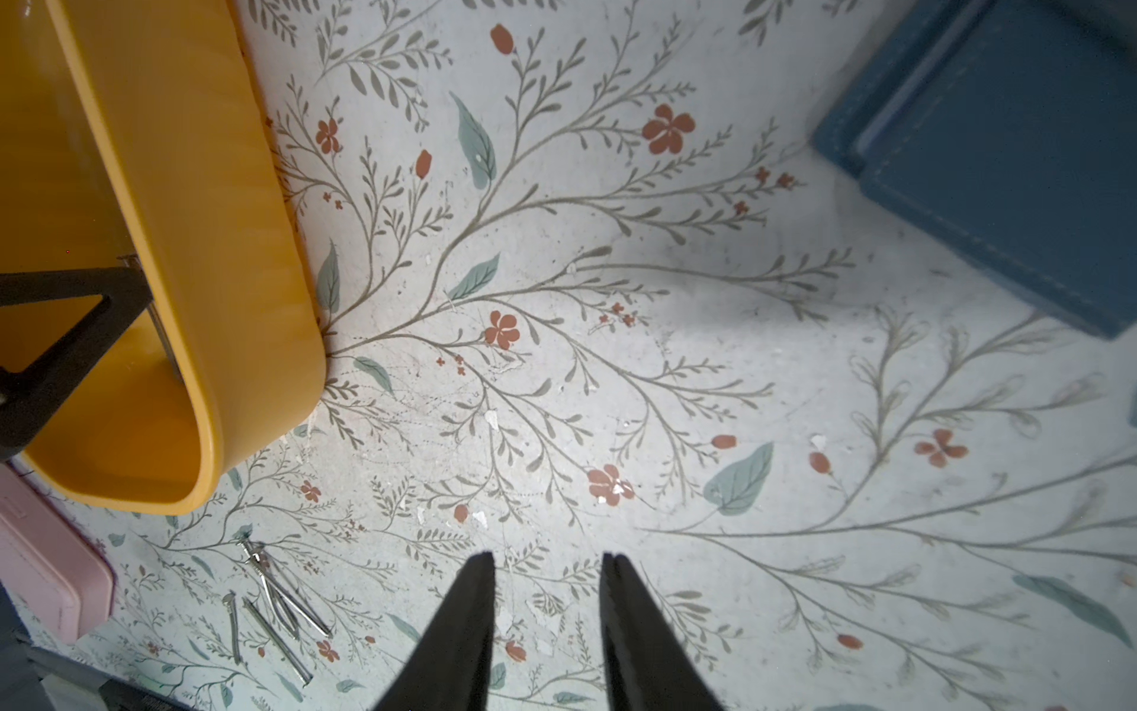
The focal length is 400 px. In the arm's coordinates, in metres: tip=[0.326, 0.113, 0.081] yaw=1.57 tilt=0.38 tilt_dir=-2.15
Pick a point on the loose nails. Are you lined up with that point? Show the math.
Loose nails: at (256, 555)
Going straight down, the gripper lands at: (613, 435)
Offset right in the image ≈ -0.236 m
Offset up in the image ≈ -0.120 m
Image right, in the arm's axes = (cos(yaw), sin(yaw)) = (cos(1.57), sin(1.57)) = (0.001, 1.000)
Image up, in the arm's axes = (-sin(yaw), cos(yaw)) = (-1.000, 0.001)
Move = offset right × image right + offset up × image up = -0.236 × (0.001, 1.000) + (-0.120) × (-1.000, 0.001) = (0.120, -0.236) m
Goal = tip + move = (0.326, 0.113) + (0.120, -0.236) = (0.446, -0.123) m
Length of the move = √(0.120² + (-0.236)²) = 0.265 m
Lined up (within 0.02 m)? 0.265 ≥ 0.02, so no
